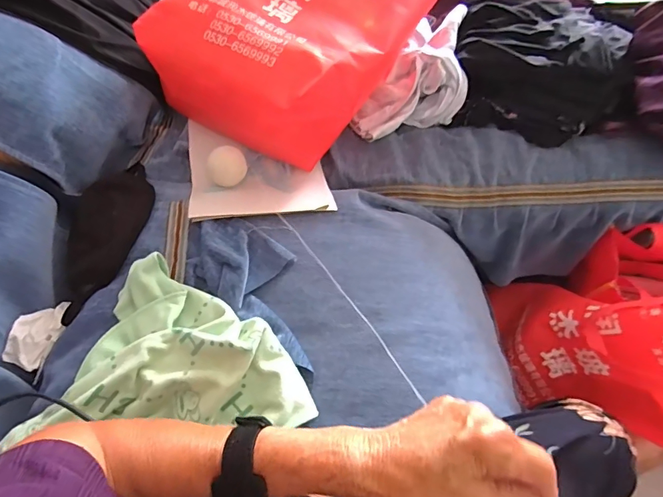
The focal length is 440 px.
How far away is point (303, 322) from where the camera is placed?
50.4 centimetres

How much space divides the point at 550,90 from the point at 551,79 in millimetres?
14

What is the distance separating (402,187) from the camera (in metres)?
0.647

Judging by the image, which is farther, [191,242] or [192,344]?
[191,242]

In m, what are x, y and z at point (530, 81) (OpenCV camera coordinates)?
(0.284, -0.242, 0.660)

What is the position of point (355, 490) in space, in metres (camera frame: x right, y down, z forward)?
(0.013, 0.141, 0.261)

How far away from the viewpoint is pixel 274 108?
54.3 cm

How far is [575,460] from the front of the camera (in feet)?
1.379

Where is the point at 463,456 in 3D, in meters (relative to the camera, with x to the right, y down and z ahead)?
(0.072, 0.115, 0.254)

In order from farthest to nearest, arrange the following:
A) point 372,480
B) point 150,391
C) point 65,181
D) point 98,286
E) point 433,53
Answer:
point 433,53, point 65,181, point 98,286, point 150,391, point 372,480

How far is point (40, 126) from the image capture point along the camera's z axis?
532 mm

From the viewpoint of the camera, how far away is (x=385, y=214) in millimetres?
607

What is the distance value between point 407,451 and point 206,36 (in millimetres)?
549

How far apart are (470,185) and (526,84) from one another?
6.58 inches

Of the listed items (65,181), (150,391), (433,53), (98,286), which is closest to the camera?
(150,391)

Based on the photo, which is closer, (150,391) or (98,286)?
(150,391)

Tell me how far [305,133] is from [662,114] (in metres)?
0.471

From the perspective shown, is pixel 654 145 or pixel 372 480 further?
pixel 654 145

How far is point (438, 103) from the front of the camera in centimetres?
66.7

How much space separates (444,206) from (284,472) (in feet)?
1.547

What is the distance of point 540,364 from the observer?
727 mm

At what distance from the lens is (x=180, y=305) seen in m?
0.476

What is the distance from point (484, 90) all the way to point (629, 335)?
0.388 m
